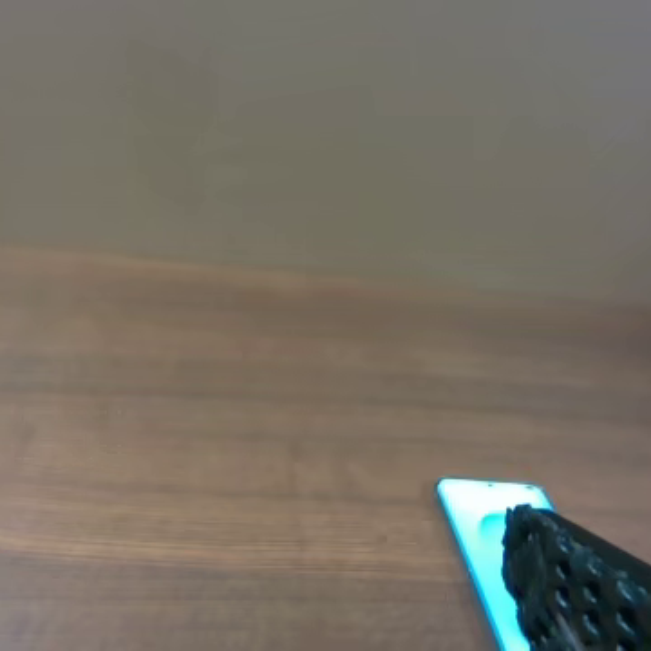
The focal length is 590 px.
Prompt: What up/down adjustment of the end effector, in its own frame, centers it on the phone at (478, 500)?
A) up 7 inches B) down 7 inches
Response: B

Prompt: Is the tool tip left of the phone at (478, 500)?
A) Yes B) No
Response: A

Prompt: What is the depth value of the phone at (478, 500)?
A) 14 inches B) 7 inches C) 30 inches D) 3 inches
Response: A

